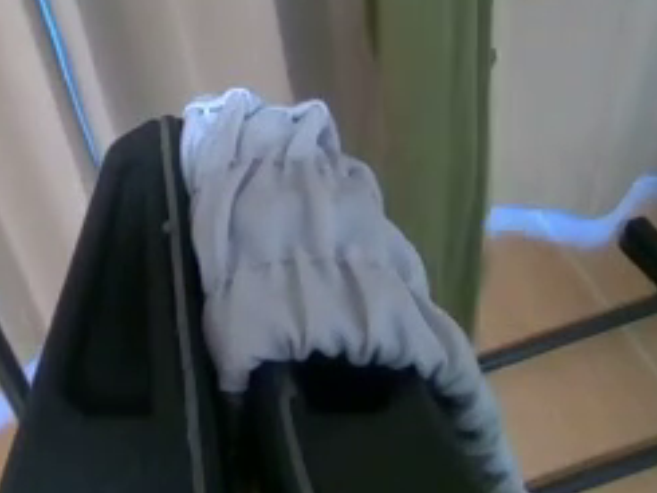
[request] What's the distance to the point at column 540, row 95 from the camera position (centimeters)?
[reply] Roughly 107.5 centimeters from the viewpoint.
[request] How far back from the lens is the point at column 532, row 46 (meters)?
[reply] It's roughly 1.021 meters from the lens.
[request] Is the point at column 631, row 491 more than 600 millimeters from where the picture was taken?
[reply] yes
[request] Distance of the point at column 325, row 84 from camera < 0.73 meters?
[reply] no
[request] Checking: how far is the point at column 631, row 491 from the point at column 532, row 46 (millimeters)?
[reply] ~485 millimeters
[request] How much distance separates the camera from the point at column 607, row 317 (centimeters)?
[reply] 115.3 centimeters from the camera.
